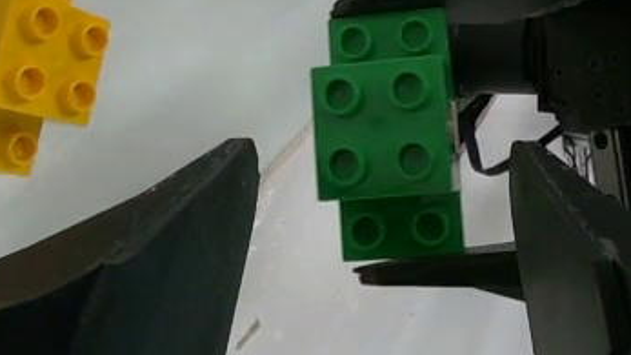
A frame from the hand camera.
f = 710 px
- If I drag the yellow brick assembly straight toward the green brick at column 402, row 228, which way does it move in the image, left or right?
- right
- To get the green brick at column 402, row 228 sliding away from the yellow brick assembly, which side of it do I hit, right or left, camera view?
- left
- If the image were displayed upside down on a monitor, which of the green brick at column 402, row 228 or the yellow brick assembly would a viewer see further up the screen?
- the green brick
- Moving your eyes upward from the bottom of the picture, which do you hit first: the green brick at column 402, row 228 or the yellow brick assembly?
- the green brick
